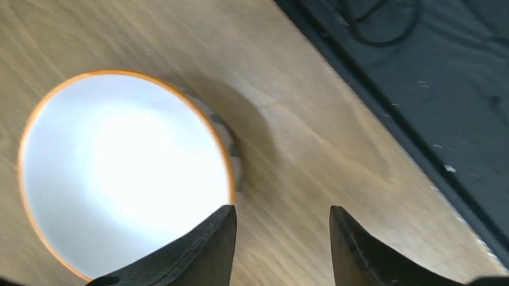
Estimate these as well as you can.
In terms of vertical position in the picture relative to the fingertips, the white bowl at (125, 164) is further up.
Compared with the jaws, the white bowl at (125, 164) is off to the left.
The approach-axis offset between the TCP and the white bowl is 41 millimetres.
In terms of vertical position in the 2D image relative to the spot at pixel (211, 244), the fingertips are further up.
